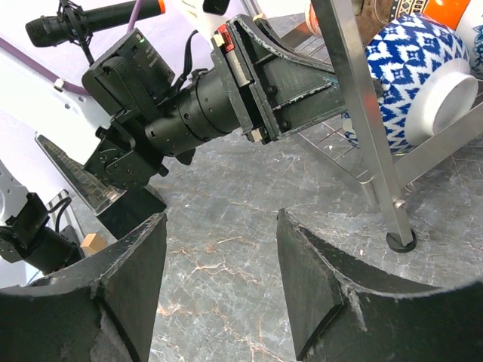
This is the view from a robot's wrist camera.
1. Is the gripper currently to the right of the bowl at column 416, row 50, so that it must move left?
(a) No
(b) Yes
(a) No
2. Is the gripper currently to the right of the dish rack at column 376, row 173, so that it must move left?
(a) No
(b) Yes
(a) No
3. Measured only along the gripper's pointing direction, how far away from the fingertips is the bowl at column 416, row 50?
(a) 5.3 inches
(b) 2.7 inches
(a) 5.3 inches
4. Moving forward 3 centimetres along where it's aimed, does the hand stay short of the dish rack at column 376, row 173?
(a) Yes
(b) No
(a) Yes
